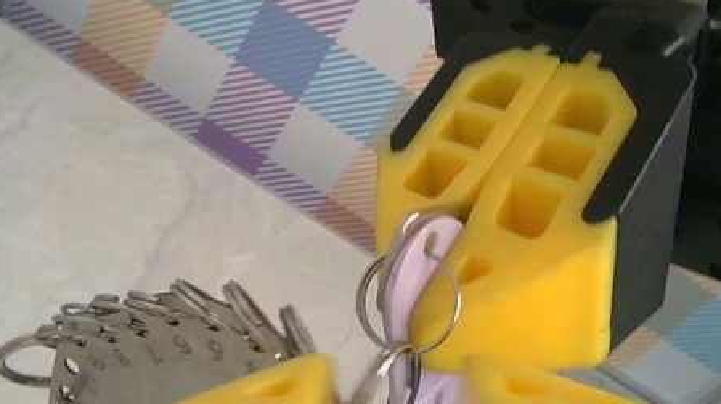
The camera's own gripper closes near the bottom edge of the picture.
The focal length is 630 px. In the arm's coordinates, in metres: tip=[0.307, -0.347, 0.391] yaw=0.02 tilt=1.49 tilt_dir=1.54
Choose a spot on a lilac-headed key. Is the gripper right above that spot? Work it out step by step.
Lilac-headed key: pixel (415, 268)
Where the gripper would land: below the image
Gap right in the image: about -0.001 m
Gap up in the image: about 0.018 m
Image right, in the arm's axes = (cos(yaw), sin(yaw)) = (cos(0.02), sin(0.02)) = (1.000, 0.020)
Image up, in the arm's axes = (-sin(yaw), cos(yaw)) = (-0.020, 1.000)
Move = gap right * image right + gap up * image up = -0.001 * (1.000, 0.020) + 0.018 * (-0.020, 1.000) = (-0.001, 0.018) m
Goal = tip + move = (0.307, -0.347) + (-0.001, 0.018) = (0.306, -0.329) m
Distance to move = sqrt((-0.001)^2 + 0.018^2) = 0.018 m
Lined up (within 0.02 m)? 0.018 < 0.02, so yes
